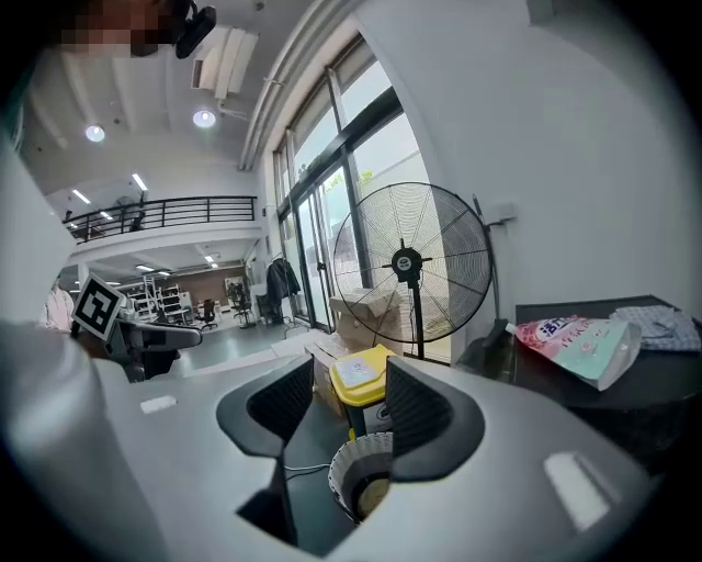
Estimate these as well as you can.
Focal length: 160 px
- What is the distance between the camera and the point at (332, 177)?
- 2.067 m
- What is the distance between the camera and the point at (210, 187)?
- 3.416 m
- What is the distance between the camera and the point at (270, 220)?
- 3.595 m
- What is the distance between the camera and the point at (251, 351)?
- 2.313 m
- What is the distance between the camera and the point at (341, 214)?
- 2.028 m
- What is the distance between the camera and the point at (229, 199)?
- 3.794 m
